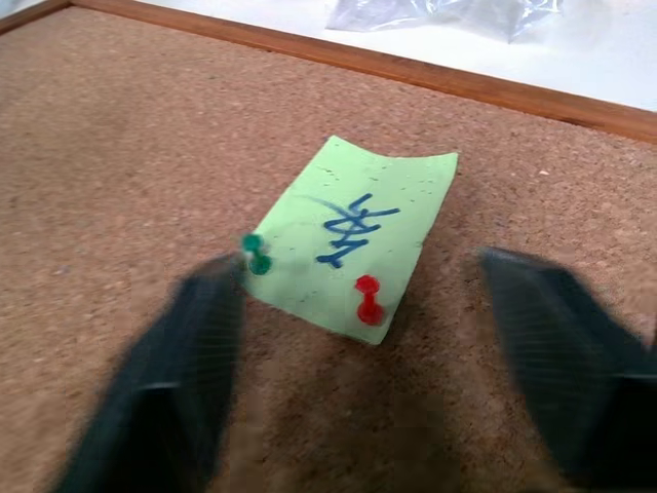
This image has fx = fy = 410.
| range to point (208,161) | 0.15m |
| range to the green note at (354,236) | 0.12m |
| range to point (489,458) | 0.08m |
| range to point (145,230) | 0.13m |
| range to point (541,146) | 0.14m |
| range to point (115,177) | 0.15m |
